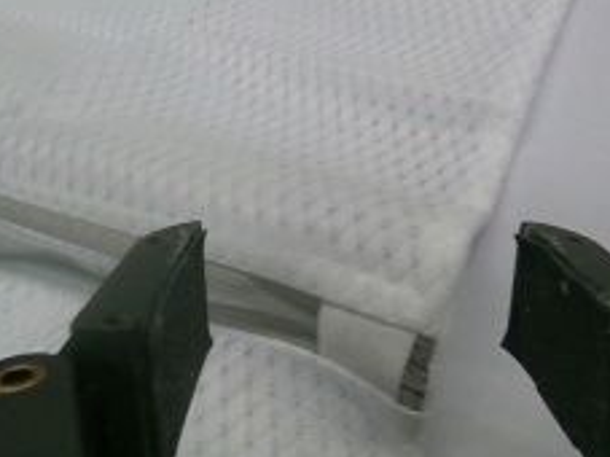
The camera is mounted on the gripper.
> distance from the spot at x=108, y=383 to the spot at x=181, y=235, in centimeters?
~3.7 centimeters
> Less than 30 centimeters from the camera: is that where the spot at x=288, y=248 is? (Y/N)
Y
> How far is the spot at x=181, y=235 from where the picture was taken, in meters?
0.104 meters, roughly.
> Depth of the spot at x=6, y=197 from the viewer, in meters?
Its depth is about 0.199 meters.
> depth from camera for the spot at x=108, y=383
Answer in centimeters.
Somewhere near 7.2 centimeters.
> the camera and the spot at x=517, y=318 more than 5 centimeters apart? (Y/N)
Y
